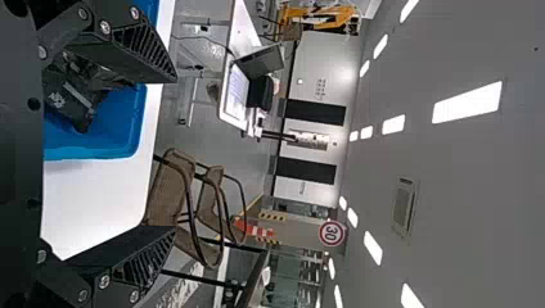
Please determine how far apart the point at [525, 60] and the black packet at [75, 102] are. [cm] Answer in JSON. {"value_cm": 300.9}
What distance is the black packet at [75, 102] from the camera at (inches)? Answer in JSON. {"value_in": 15.1}
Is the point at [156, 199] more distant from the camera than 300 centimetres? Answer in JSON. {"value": false}
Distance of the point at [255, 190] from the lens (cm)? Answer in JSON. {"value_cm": 752.7}
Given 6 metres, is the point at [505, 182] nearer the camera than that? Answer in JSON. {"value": true}
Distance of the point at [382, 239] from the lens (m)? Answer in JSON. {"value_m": 4.957}
